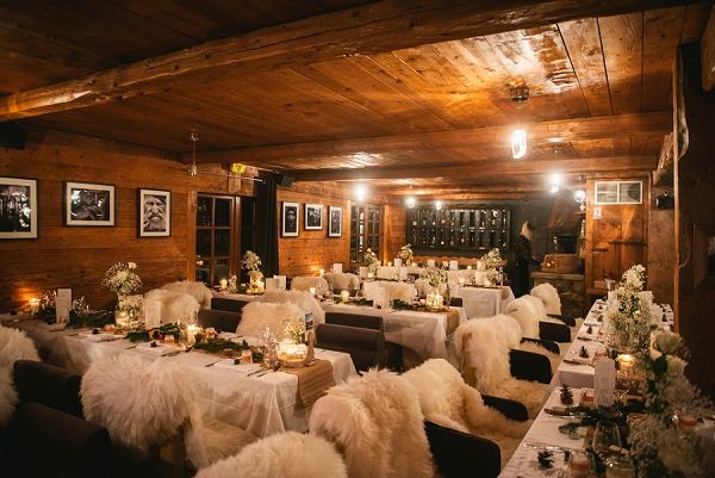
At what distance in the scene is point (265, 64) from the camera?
2.95m

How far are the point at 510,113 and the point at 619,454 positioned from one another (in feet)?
11.4

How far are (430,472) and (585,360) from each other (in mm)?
1829

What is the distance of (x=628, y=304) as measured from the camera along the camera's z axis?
3.82 metres

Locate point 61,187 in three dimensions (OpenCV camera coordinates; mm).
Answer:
(-3727, -645, 5871)

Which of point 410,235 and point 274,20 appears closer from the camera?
point 274,20

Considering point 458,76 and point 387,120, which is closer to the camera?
point 458,76

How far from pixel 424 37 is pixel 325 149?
153 inches

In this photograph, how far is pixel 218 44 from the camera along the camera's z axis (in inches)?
118

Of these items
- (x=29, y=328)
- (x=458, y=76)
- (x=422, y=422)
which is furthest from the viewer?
(x=29, y=328)

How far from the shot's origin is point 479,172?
7953mm

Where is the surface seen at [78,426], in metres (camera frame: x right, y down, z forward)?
(-1.44, 0.96, 2.40)

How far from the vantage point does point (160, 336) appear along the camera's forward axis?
409 cm

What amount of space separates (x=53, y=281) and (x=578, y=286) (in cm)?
907

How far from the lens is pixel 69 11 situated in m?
2.71

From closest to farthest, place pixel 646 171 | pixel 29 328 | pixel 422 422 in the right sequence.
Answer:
pixel 422 422
pixel 29 328
pixel 646 171

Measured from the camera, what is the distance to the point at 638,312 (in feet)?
12.0

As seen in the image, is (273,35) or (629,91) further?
(629,91)

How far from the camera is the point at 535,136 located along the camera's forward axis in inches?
195

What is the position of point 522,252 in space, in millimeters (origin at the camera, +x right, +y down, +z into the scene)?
(3428, 272, 9688)

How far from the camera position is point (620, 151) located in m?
6.75

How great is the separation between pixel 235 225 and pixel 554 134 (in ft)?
18.6

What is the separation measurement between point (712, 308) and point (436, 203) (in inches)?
468
